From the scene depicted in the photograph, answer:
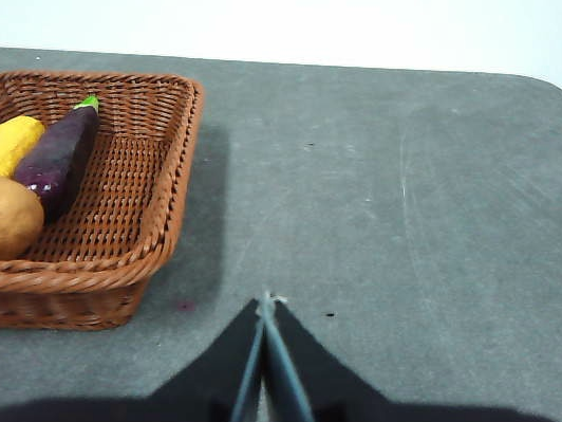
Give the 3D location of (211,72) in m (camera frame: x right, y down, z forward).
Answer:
(-0.095, -0.190, 0.655)

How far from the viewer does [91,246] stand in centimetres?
31.9

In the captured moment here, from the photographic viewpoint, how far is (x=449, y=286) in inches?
12.64

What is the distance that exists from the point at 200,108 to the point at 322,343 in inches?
8.74

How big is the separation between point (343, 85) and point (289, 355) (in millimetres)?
596

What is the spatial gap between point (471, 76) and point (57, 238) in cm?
62.3

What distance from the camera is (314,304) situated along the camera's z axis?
0.30m

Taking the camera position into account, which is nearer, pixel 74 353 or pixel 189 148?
pixel 74 353

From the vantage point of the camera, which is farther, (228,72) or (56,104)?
(228,72)

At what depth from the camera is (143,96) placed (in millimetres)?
440

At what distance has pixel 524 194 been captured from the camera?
431mm

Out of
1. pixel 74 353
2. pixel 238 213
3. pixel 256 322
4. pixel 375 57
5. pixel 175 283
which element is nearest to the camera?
pixel 256 322

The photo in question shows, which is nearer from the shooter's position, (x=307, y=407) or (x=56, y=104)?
(x=307, y=407)

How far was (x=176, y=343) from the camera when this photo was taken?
266 millimetres

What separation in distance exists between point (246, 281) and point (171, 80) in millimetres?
221

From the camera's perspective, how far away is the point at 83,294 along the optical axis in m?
0.23

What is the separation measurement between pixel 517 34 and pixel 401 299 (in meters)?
0.55

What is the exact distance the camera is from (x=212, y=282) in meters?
0.31

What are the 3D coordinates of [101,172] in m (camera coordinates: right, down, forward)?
(-0.151, -0.032, 0.399)

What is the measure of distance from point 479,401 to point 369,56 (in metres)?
0.56

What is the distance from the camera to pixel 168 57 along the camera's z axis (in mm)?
697

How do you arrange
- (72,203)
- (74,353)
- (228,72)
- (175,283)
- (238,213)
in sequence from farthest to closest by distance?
(228,72) → (238,213) → (72,203) → (175,283) → (74,353)

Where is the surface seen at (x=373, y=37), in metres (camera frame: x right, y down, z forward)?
(0.132, -0.249, 0.692)
